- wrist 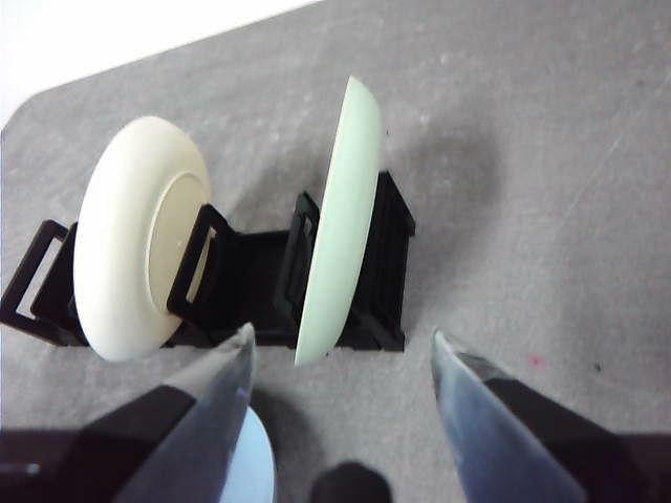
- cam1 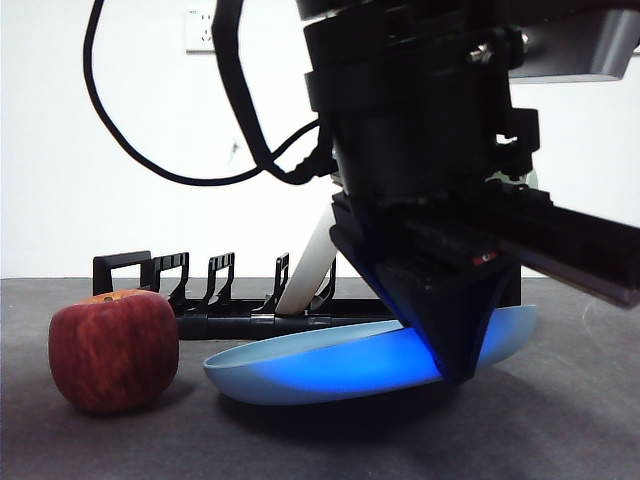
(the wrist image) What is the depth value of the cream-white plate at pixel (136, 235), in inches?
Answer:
12.5 inches
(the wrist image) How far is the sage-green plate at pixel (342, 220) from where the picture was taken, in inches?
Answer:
9.4 inches
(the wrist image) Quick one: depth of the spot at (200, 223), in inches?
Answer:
16.5 inches
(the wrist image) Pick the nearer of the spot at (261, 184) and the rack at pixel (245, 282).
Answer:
the rack at pixel (245, 282)
